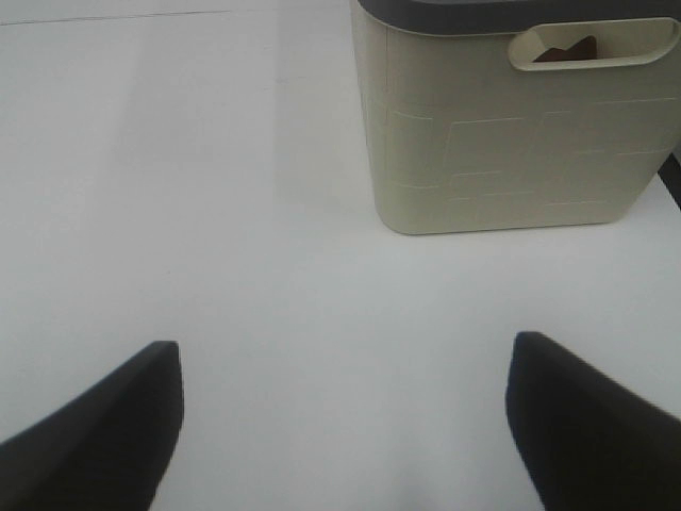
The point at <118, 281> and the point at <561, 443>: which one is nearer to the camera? point at <561, 443>
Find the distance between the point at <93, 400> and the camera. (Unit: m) 0.090
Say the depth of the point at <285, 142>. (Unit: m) 0.516
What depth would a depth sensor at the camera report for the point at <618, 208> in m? 0.425
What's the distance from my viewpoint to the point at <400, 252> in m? 0.430
